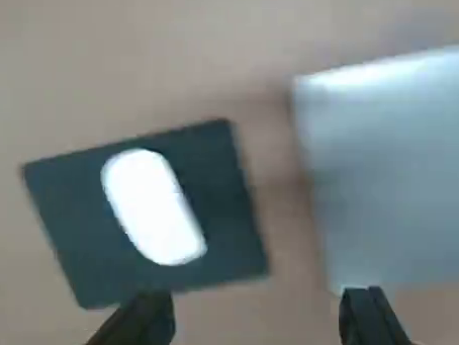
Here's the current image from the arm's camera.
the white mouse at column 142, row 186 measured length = 4.7 in
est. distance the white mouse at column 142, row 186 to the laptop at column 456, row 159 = 11.0 in
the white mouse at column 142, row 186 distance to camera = 13.9 in
